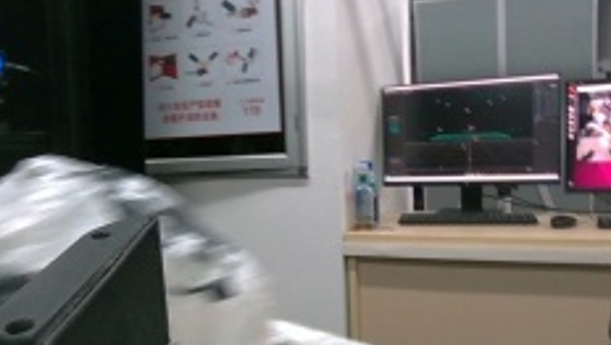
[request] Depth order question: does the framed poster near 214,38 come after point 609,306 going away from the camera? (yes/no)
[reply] yes
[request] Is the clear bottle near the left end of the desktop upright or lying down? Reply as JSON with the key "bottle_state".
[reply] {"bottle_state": "upright"}
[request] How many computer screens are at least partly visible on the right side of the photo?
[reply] Two screens
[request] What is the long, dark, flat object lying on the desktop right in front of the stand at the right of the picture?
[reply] A keyboard
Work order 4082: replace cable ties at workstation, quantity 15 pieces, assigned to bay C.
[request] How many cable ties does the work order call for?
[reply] The work order calls for 15 pieces.
